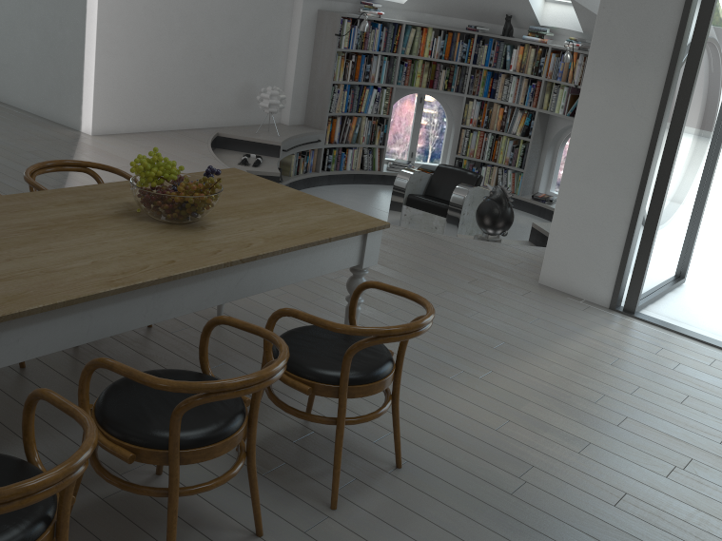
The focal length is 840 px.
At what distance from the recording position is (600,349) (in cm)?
485

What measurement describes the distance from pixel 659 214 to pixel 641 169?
0.99 ft

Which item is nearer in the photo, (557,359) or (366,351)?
(366,351)

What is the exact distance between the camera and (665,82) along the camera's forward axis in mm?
5016

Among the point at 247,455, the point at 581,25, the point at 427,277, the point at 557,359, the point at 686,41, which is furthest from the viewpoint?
the point at 581,25

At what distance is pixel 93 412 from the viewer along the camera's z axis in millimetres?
2631

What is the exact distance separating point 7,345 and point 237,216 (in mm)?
1282

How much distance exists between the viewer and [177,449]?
2456mm

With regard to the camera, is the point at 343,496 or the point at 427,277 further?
the point at 427,277

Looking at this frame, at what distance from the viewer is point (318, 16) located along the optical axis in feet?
32.0

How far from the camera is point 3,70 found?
878cm

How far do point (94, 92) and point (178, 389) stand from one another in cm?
627

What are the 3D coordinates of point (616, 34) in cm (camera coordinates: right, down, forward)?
(159, -146, 515)

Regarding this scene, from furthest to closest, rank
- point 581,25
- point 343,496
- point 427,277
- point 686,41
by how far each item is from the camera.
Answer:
point 581,25, point 427,277, point 686,41, point 343,496

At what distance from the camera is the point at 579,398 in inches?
166

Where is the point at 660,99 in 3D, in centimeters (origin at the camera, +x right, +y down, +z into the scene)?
(182, -104, 507)

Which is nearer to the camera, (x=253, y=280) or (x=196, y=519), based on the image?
(x=196, y=519)

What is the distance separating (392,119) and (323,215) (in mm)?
23345

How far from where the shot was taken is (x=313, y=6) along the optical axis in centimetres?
965

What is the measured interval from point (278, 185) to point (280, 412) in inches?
44.2

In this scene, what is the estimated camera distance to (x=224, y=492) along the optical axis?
3088mm

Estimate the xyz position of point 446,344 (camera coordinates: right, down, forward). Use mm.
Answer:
(467, 403, 4604)

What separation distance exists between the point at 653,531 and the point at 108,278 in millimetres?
2213
